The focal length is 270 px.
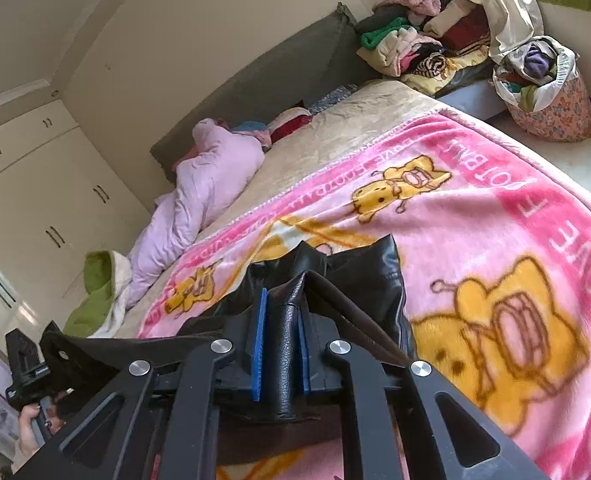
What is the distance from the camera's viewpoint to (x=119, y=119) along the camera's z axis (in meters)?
2.182

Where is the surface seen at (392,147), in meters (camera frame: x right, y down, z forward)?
(0.260, -0.242, 0.639)

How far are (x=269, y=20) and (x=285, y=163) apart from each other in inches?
58.87

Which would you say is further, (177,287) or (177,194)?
(177,194)

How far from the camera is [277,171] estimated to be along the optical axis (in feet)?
3.795

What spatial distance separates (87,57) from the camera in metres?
1.700

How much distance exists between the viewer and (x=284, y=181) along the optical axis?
987mm

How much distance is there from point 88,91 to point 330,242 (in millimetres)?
3260

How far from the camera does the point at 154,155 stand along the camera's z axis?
7.423 feet

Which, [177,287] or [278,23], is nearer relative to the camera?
[177,287]

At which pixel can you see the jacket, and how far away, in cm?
[364, 274], 31.9 cm

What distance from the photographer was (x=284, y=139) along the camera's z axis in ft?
5.353

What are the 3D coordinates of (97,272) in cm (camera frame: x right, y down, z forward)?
(-87.9, 15.8, 94.2)

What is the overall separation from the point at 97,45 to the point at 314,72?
2384 mm

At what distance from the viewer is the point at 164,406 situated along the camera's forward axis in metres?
0.061

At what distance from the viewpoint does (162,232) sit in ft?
3.536

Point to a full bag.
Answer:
[541,92]

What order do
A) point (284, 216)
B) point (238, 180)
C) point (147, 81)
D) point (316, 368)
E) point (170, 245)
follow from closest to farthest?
1. point (316, 368)
2. point (284, 216)
3. point (170, 245)
4. point (238, 180)
5. point (147, 81)

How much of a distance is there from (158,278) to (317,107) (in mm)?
1504
